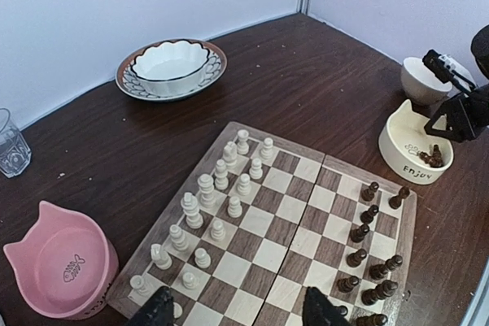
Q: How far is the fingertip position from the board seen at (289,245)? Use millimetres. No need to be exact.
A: 196 mm in a straight line.
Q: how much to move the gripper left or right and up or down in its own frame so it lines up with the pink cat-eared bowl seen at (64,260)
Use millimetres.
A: It's 208 mm to the left and 135 mm down.
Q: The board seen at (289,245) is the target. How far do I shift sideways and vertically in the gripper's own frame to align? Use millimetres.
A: The in-plane displacement from the gripper axis to the board seen at (289,245) amounts to 53 mm to the right and 111 mm down.
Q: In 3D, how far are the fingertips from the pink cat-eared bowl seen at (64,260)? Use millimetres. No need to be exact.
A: It measures 281 mm.
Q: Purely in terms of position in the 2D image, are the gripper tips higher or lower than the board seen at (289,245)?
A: In the 2D image, the gripper tips appear lower than the board seen at (289,245).
